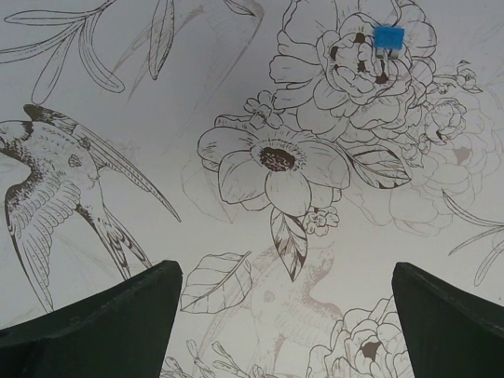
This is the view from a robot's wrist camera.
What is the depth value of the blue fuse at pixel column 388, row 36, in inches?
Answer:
around 9.1 inches
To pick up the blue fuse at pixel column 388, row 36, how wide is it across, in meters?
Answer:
around 0.018 meters
